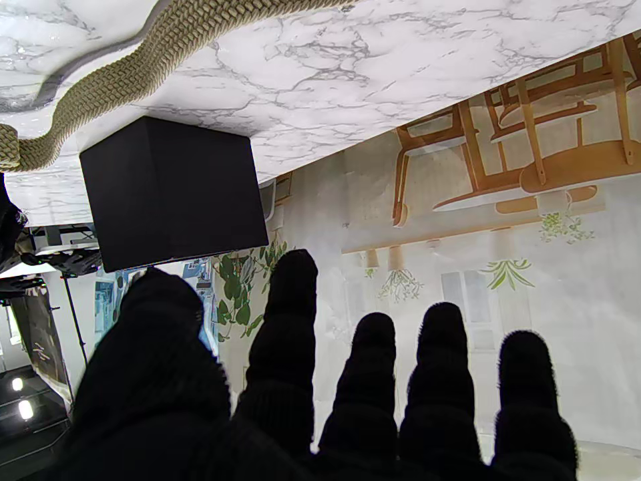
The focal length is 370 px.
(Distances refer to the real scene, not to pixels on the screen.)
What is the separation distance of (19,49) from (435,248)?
23.97 inches

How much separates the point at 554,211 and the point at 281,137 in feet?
1.459

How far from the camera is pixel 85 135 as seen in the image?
413mm

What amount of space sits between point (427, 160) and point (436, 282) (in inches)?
9.34

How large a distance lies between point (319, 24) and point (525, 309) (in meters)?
0.538

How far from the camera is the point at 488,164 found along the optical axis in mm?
627

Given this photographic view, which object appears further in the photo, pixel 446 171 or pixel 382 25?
pixel 446 171

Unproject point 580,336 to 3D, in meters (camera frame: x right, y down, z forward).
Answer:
(0.410, 0.151, 0.534)

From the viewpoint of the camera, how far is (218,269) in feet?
3.928

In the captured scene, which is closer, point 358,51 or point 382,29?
point 382,29

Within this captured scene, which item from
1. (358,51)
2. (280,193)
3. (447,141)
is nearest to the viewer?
(358,51)

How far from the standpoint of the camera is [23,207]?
0.690 meters

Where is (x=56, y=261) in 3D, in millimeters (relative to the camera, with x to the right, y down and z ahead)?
(-1174, 97, 1725)

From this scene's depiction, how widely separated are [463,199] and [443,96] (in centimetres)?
25.1

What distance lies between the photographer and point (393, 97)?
0.434 meters

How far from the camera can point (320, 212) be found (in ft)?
2.864

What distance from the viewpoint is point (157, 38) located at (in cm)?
25.2

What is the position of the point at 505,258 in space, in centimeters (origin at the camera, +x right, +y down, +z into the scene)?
(32.0, 3.2, 60.2)

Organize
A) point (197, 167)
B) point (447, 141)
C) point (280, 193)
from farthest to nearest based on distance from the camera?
point (280, 193) → point (447, 141) → point (197, 167)

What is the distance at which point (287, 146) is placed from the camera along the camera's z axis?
1.851 feet

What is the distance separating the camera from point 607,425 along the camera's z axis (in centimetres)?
50.9

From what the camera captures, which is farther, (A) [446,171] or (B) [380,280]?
(B) [380,280]

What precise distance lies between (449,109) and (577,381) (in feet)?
1.682
